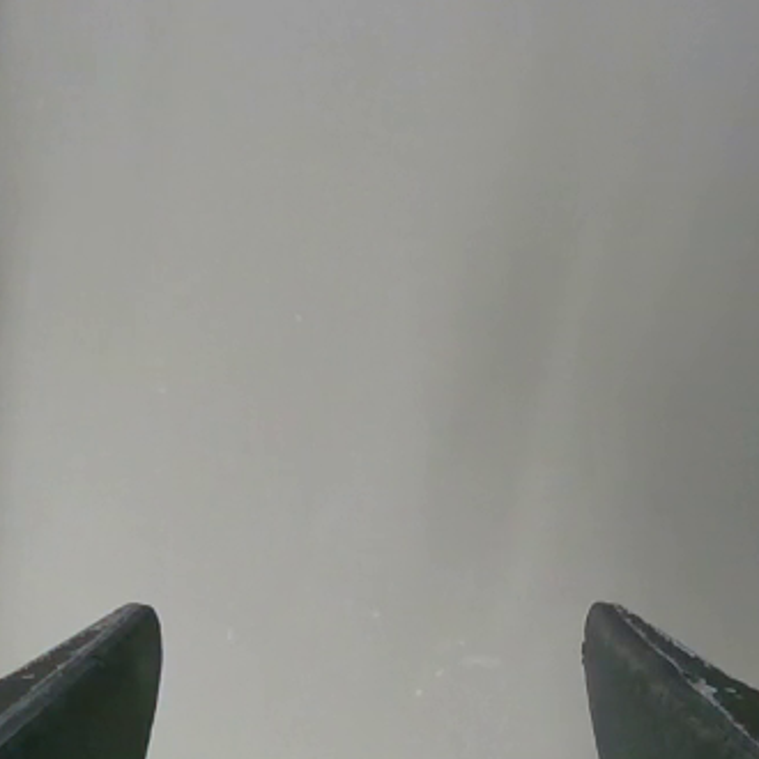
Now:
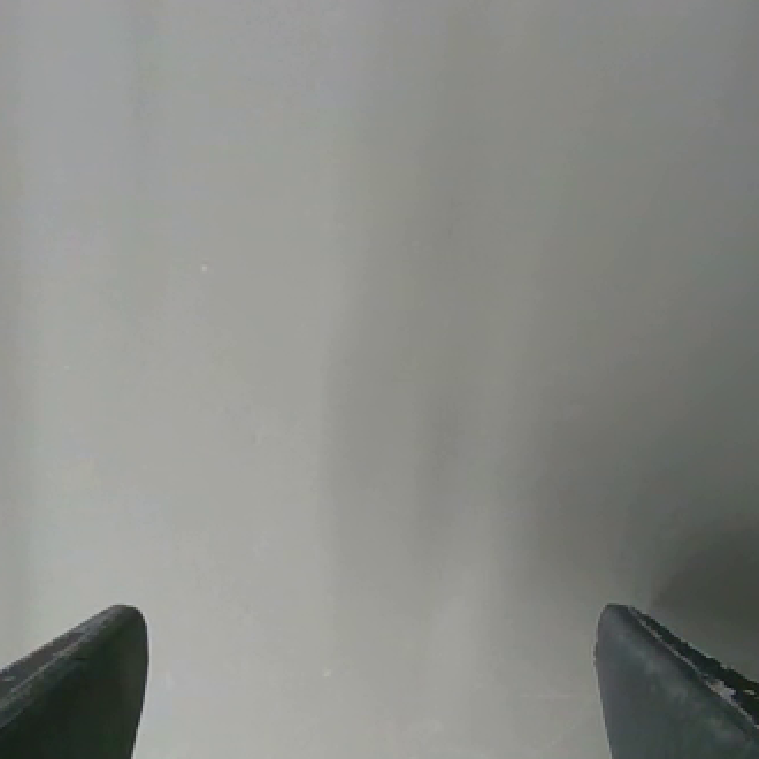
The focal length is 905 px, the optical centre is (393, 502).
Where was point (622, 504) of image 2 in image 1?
[601, 476]
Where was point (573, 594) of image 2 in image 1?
[566, 537]
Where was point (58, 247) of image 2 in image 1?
[164, 295]
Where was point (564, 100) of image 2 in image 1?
[576, 225]
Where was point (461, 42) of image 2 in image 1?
[509, 184]
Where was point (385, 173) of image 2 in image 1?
[449, 261]
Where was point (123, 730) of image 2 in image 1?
on the gripper
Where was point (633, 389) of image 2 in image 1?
[612, 403]
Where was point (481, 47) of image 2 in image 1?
[523, 188]
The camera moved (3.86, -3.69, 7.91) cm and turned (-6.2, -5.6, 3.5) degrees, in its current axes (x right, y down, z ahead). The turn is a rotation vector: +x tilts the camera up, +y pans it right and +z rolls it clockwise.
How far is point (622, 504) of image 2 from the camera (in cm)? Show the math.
Match in image 1: (601, 476)
Lens distortion: small
Without the rotation = (601, 476) rotated by (6.2, 5.6, -3.5) degrees = (694, 359)
Parallax in y = 359 − 504 = -145 px
Pixels from centre = 359 − 502 = -143 px
Depth = (focal length × move down − pixels from centre × move ahead) / parallax = (905 × (-3.69) − (-143) × 7.91) / (-145) = (-3339.45 − (-1131.13)) / (-145) = -2208.32 / (-145) = 15.2 cm
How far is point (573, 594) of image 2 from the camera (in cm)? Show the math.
Match in image 1: (566, 537)
Lens distortion: small
Without the rotation = (566, 537) rotated by (6.2, 5.6, -3.5) degrees = (659, 425)
Parallax in y = 425 − 594 = -169 px
Pixels from centre = 425 − 502 = -77 px
Depth = (focal length × move down − pixels from centre × move ahead) / parallax = (905 × (-3.69) − (-77) × 7.91) / (-169) = (-3339.45 − (-609.07)) / (-169) = -2730.38 / (-169) = 16.2 cm
